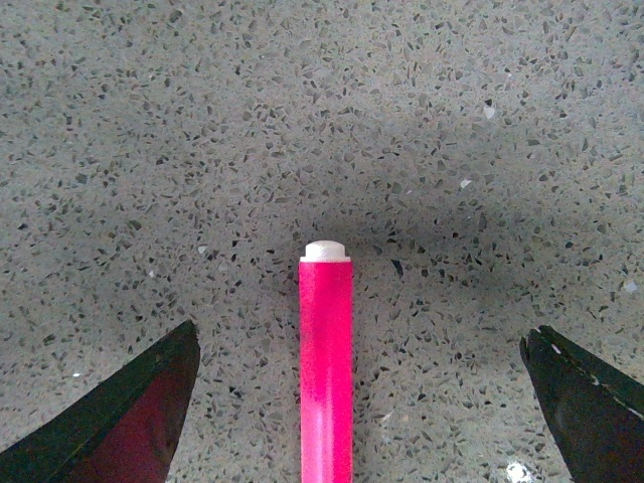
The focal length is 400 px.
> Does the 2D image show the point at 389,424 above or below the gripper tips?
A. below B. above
A. below
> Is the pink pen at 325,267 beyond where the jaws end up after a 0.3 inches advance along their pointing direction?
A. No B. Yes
B. Yes
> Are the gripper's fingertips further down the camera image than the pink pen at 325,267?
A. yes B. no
A. yes
